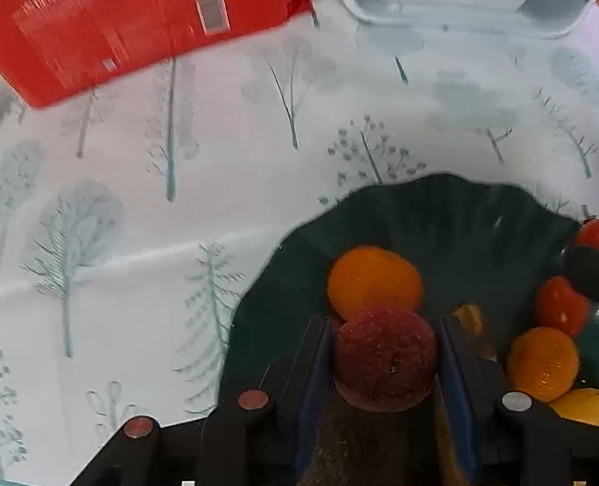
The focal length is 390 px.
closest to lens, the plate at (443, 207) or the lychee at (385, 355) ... The lychee
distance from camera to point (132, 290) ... 22.6 cm
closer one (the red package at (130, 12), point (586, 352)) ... Point (586, 352)
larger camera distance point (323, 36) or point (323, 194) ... Point (323, 36)
